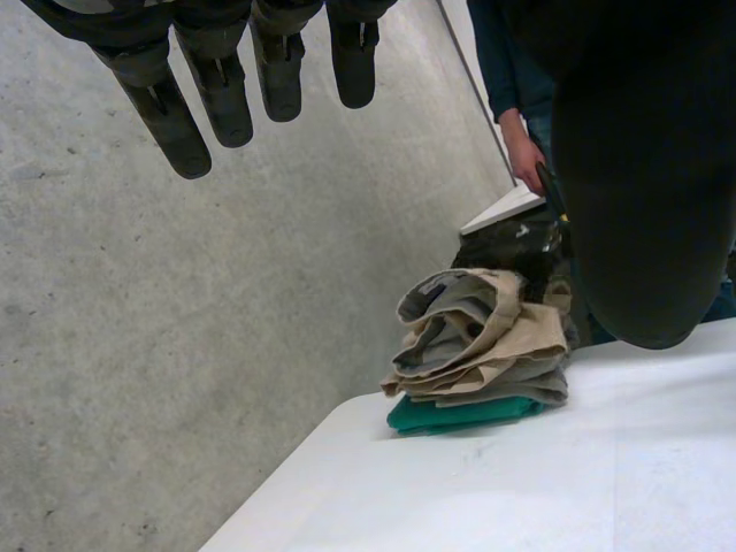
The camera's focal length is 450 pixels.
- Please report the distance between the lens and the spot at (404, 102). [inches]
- Close to 67.0 inches.
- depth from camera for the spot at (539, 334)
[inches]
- 22.0 inches from the camera.
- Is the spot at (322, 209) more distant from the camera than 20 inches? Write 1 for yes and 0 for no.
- 1
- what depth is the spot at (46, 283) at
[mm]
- Roughly 583 millimeters.
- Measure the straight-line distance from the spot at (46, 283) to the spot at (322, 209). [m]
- Around 0.628 meters, point to point.
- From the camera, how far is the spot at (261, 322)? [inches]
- It's roughly 33.5 inches from the lens.
